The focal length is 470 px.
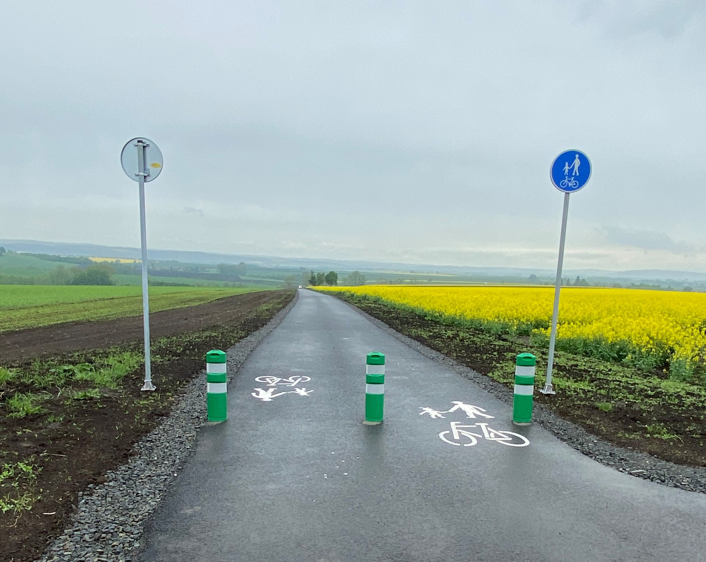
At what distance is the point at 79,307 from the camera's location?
34.2 metres

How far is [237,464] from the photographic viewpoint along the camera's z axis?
4.89 meters

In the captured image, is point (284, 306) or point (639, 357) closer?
point (639, 357)

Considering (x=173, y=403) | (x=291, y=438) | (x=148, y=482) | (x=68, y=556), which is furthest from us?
(x=173, y=403)

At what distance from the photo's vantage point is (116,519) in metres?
3.75

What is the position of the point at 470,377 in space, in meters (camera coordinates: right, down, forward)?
(2.32, 1.92, 9.32)

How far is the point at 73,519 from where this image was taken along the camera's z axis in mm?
3713

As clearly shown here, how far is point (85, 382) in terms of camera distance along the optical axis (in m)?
8.44

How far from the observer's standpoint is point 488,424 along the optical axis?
6.39 meters

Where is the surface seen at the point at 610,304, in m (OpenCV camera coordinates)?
(13.43, 1.23, 24.48)

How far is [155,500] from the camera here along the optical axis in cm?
407

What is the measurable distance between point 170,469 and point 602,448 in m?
4.86

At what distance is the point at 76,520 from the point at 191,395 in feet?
13.5

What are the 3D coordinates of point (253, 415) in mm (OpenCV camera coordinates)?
(-1412, 1911, 6684)

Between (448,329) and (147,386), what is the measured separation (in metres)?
12.8

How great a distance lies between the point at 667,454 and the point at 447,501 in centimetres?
294

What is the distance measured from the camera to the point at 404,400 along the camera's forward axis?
754 centimetres

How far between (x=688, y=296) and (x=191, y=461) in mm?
51007

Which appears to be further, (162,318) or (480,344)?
(162,318)

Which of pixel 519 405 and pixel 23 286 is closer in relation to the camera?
pixel 519 405

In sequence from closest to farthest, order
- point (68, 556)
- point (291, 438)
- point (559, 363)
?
point (68, 556) < point (291, 438) < point (559, 363)

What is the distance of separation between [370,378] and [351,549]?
296 centimetres

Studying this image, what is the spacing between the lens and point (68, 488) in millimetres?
4207
